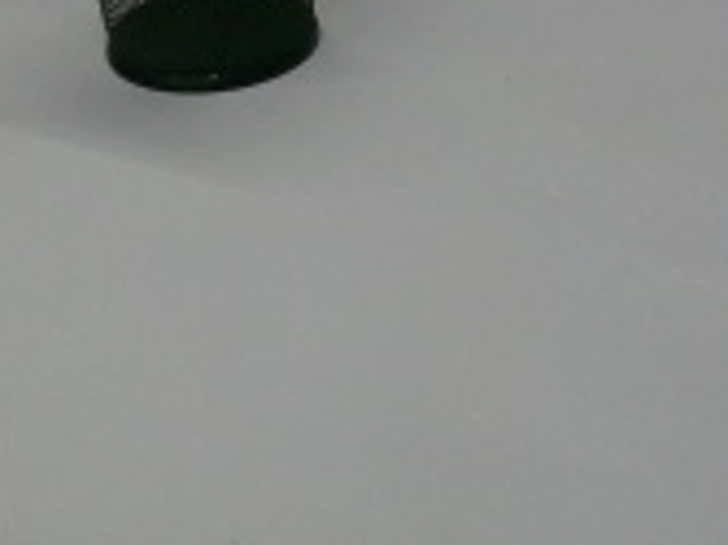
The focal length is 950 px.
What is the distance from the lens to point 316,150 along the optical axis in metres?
0.32

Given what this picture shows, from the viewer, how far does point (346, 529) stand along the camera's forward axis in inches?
7.71

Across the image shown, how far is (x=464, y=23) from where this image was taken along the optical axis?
1.257 ft

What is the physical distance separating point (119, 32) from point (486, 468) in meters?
0.22

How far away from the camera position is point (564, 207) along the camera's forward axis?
0.936ft

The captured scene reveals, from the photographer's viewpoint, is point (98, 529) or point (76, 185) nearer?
point (98, 529)

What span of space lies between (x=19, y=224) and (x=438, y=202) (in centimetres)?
12.7

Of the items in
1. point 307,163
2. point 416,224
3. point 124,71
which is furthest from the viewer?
point 124,71

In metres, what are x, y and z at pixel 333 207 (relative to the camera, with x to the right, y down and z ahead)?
(-0.010, -0.019, 0.288)

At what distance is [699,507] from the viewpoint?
0.20m

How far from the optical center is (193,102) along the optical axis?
13.47 inches

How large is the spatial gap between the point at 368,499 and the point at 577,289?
3.49 inches

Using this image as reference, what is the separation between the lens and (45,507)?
0.20 m

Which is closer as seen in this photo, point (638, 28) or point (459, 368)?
point (459, 368)

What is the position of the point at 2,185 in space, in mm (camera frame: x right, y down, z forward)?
(-117, -28, 304)

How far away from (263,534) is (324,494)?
0.02 metres

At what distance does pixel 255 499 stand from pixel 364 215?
108 millimetres

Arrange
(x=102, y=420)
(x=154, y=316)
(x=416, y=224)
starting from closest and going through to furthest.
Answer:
(x=102, y=420) → (x=154, y=316) → (x=416, y=224)

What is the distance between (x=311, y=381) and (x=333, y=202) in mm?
76

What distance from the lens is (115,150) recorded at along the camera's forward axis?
31.9cm

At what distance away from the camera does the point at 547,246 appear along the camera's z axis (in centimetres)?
27.1

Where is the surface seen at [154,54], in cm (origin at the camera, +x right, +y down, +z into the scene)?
(-7.5, -7.7, 34.2)

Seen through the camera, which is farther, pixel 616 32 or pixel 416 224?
pixel 616 32
